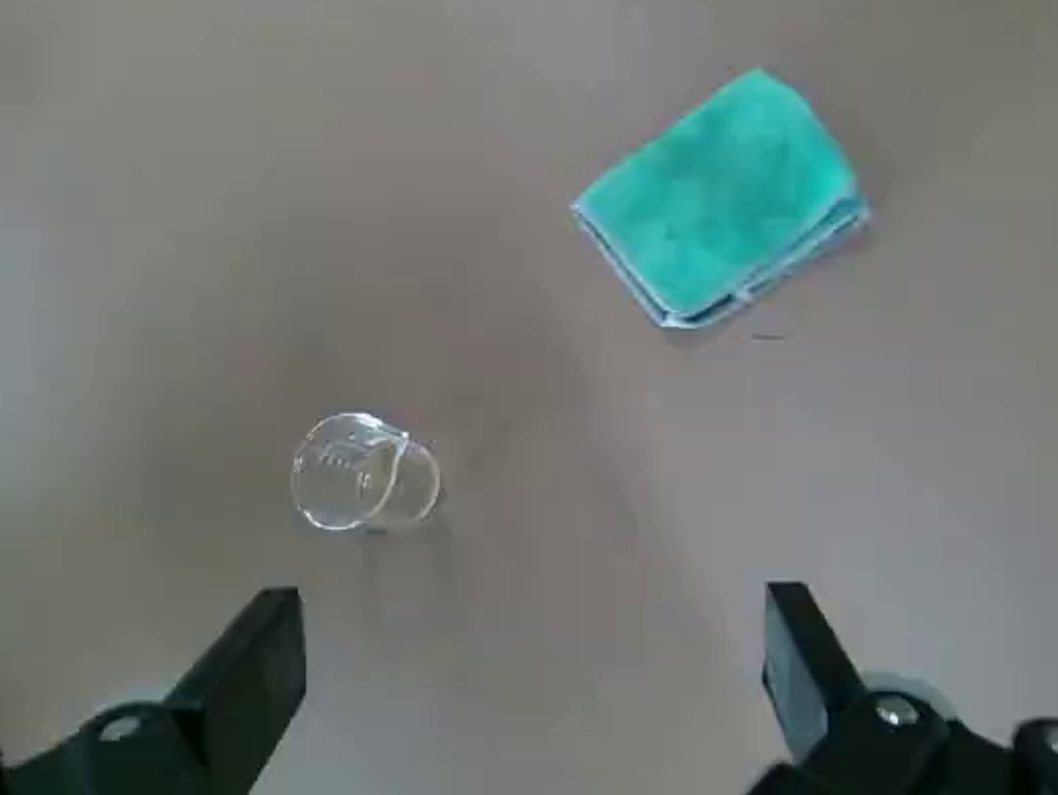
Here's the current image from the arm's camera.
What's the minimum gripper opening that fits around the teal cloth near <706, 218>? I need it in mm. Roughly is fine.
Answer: 147
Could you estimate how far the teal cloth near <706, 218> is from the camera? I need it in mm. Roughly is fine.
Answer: 468
